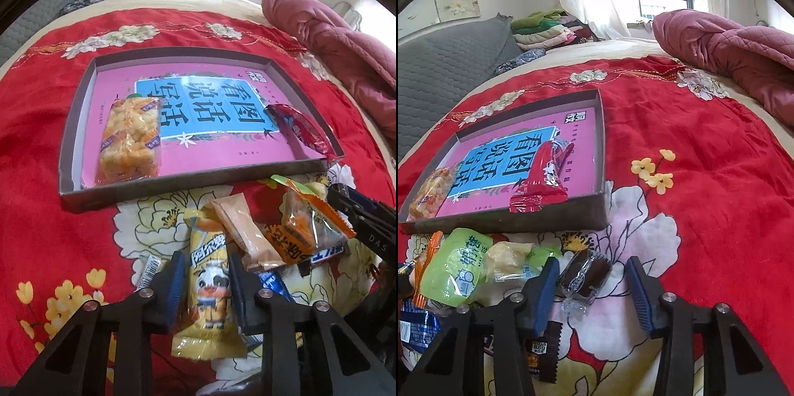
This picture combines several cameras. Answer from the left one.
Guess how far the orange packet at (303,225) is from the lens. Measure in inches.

Somewhere near 4.6in.

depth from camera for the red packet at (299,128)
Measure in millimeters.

It's 189mm away.

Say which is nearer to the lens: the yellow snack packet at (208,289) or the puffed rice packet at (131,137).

The yellow snack packet, it seems.

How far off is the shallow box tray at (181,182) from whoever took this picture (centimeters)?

14.1cm from the camera.

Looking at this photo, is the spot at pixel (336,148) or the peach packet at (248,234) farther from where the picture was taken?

The spot at pixel (336,148) is further away.

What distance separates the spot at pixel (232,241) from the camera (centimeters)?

I'd say 12.9cm.

